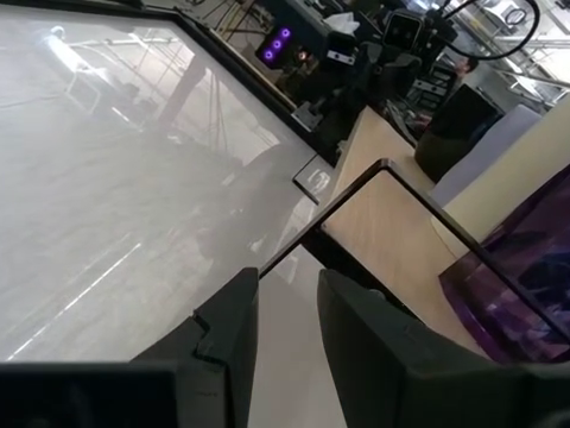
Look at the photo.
Camera distance of the surface at (80, 300)? Reply in plain English. Answer: 8.0 inches.
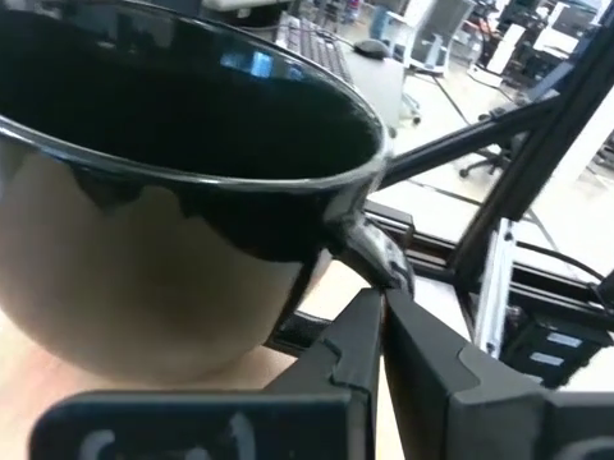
Camera distance of the surface at (170, 289)? Reply in plain English. Answer: 3.4 inches.
